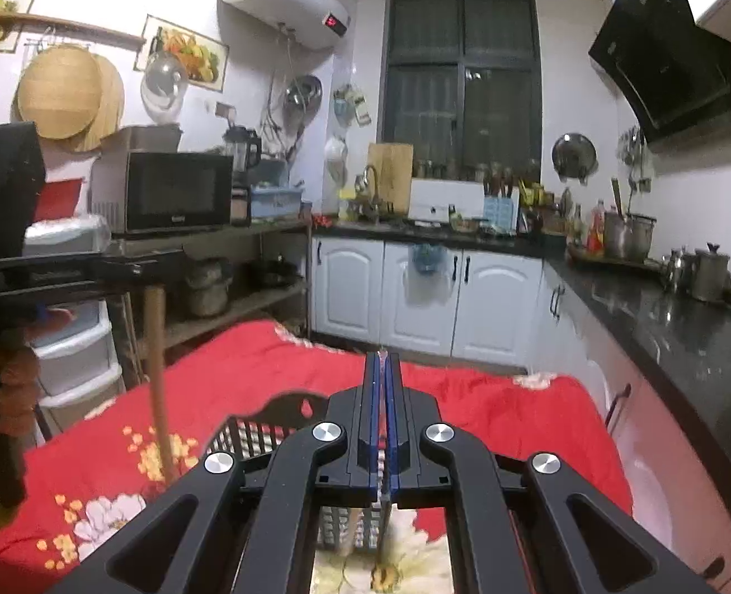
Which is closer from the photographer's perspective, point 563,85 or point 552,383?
point 552,383

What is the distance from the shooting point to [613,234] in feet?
3.50

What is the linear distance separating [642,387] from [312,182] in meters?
2.09

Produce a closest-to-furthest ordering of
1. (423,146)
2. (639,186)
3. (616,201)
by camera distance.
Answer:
(616,201)
(639,186)
(423,146)

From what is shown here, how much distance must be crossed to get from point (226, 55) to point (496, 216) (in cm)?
187.1

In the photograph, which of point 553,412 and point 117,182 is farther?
point 117,182

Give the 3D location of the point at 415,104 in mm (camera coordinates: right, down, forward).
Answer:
(356, -1397, 2200)

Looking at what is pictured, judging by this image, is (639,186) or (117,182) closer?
(117,182)

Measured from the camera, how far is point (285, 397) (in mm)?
318

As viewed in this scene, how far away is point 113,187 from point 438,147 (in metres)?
2.02

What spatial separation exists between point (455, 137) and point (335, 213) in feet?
3.27

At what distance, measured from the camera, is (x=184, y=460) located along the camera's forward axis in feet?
1.26

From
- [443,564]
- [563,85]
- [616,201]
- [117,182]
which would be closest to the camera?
[443,564]

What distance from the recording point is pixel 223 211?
1.11 meters

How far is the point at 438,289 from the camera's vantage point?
1.74 metres

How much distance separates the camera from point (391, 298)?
1848mm

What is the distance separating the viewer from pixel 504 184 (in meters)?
1.99

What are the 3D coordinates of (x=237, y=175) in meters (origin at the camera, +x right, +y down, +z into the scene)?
(-0.560, -0.516, 1.351)

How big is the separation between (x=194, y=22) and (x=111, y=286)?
1.81m

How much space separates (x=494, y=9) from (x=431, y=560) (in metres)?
2.94

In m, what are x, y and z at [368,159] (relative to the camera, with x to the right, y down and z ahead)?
(0.014, -0.944, 2.239)

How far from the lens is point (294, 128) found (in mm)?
2012

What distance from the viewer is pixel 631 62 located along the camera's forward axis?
811 mm
